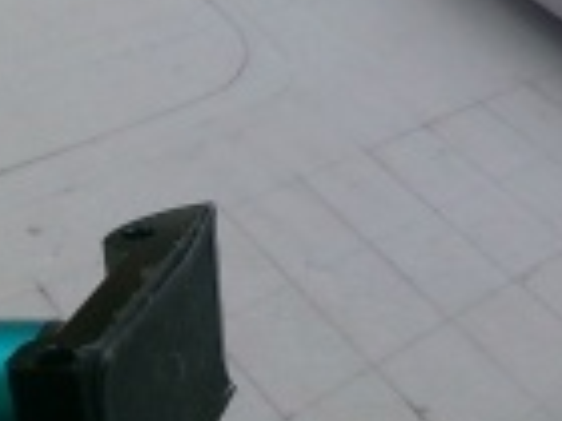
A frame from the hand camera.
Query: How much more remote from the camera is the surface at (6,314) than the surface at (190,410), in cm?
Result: 6.7
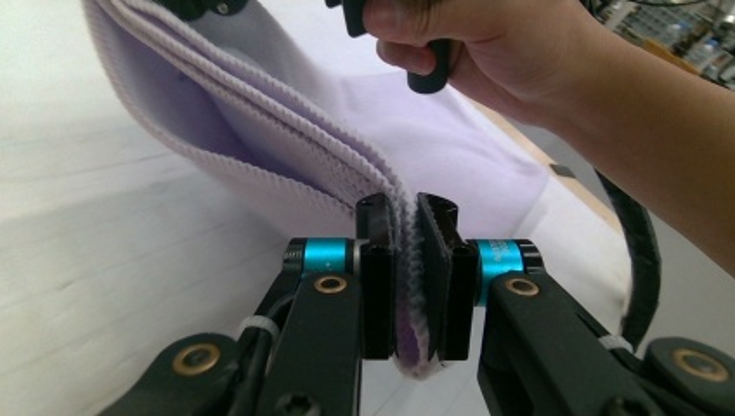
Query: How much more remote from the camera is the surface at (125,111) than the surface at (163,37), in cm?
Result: 12.2
